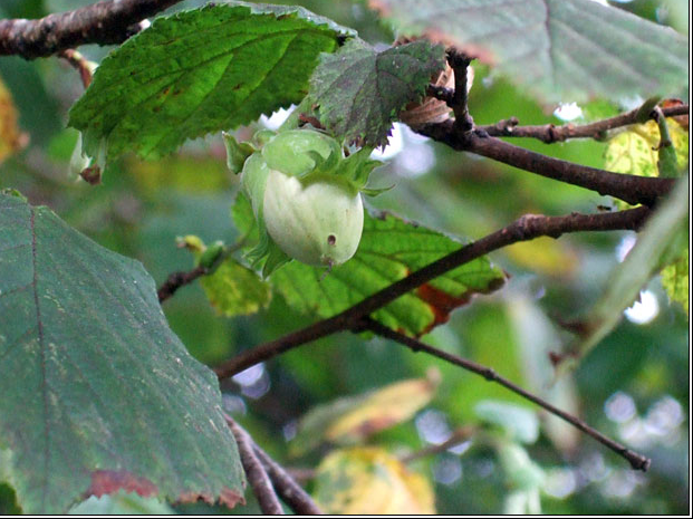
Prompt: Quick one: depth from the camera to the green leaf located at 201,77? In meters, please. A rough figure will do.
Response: Its depth is about 0.23 m.

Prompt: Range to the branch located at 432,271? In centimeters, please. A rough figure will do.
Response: It's roughly 24 cm from the lens.

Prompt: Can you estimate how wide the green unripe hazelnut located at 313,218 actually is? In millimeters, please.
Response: The green unripe hazelnut located at 313,218: about 16 mm.

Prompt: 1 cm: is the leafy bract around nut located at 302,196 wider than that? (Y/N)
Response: Y.

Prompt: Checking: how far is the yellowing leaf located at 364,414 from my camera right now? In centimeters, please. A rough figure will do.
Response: The depth is 37 cm.

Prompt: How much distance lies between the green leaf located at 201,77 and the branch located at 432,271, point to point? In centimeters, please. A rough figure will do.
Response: The distance is about 6 cm.

